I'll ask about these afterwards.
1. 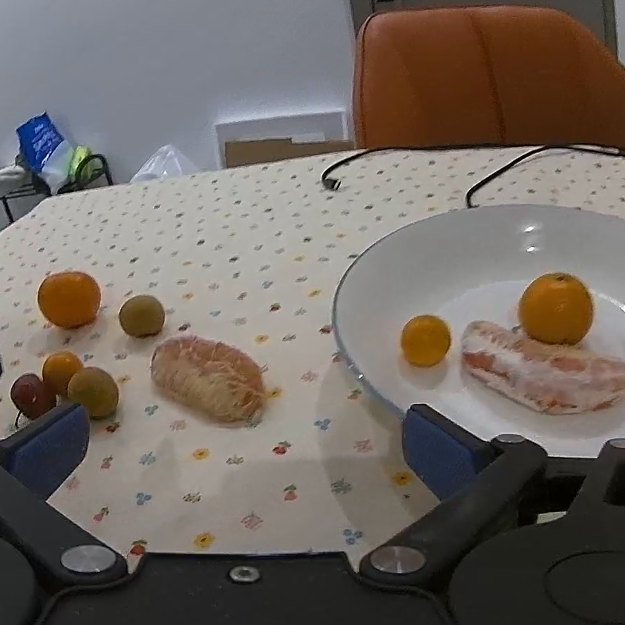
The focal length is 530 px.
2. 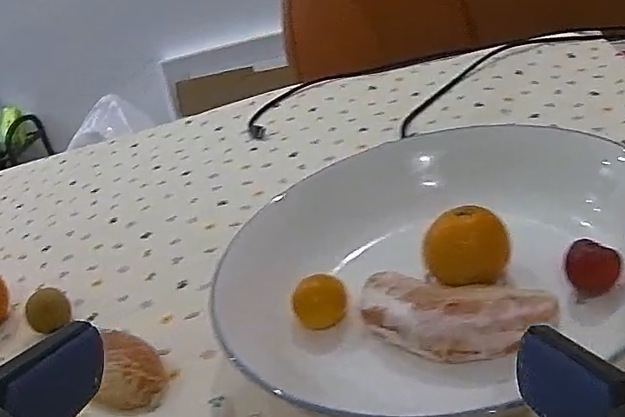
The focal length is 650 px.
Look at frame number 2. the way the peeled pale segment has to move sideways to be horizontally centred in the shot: left.
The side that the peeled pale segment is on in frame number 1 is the left.
